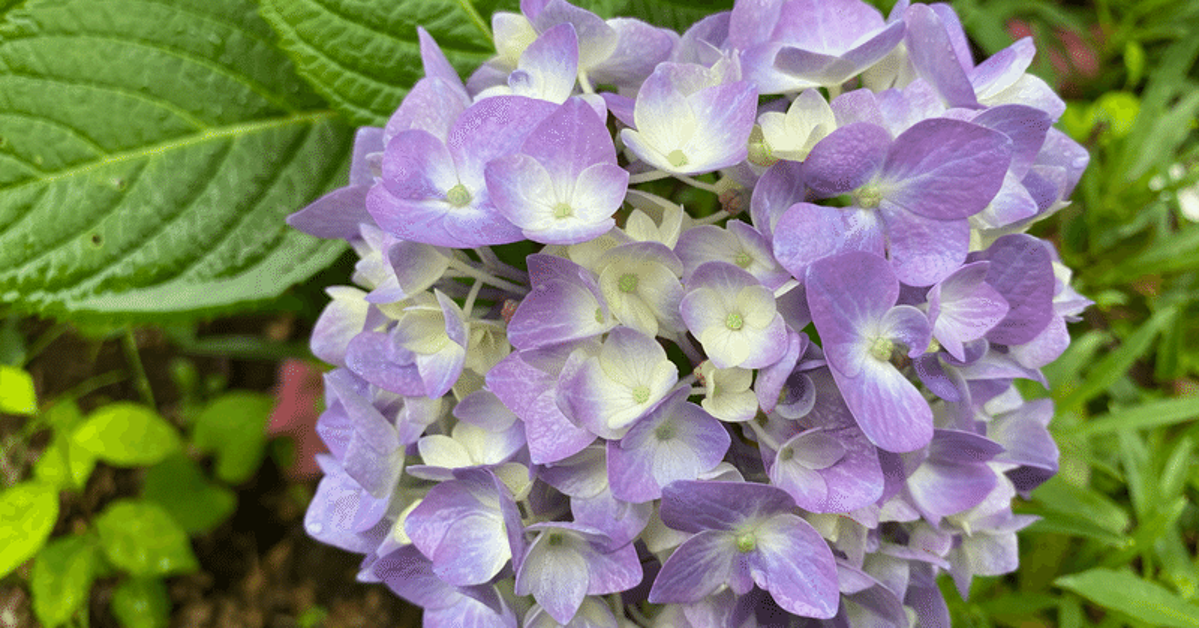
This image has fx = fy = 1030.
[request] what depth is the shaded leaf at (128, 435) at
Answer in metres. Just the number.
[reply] 0.297
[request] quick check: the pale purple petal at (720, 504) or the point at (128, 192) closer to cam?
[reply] pale purple petal at (720, 504)
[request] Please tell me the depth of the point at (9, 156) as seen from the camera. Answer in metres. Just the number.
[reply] 0.226
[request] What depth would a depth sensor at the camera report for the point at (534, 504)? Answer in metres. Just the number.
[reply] 0.183
